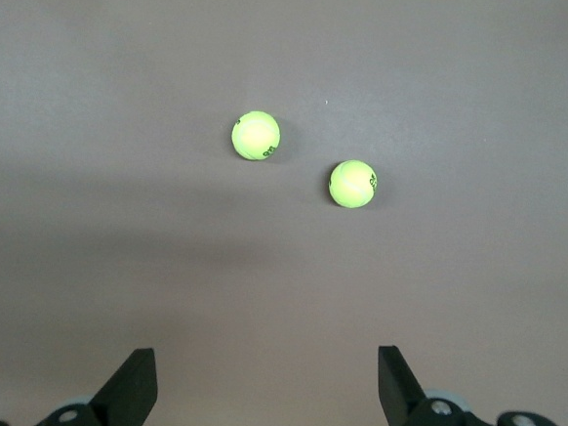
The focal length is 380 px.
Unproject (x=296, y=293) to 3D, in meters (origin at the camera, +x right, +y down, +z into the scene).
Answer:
(0.020, 0.130, 0.606)

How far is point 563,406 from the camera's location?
2.085 ft

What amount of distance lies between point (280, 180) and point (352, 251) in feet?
0.524

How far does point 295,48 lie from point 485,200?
0.371m

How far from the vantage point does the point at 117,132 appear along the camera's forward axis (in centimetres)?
56.7

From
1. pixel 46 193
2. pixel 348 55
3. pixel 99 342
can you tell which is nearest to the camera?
pixel 348 55

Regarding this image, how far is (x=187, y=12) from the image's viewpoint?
539 millimetres

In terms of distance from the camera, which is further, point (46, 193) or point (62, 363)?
point (62, 363)

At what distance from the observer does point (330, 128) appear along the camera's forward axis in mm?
565

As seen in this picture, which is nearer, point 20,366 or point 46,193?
point 46,193

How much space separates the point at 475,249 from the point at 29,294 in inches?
28.28

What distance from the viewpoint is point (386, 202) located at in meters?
0.582

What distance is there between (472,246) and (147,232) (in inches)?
20.19

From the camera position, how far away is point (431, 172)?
0.574 m

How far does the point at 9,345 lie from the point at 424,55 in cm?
79.8

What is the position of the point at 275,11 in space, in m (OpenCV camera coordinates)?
(-0.012, -0.287, 0.537)

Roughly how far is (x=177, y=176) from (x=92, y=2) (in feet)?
0.881

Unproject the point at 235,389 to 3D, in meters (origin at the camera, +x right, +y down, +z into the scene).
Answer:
(-0.081, 0.298, 0.634)

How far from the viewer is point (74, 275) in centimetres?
60.3

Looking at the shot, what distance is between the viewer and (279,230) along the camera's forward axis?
1.936 ft

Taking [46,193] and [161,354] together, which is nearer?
[46,193]

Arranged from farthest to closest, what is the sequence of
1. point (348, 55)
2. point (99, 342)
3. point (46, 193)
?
1. point (99, 342)
2. point (46, 193)
3. point (348, 55)

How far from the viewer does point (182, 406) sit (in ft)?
2.101
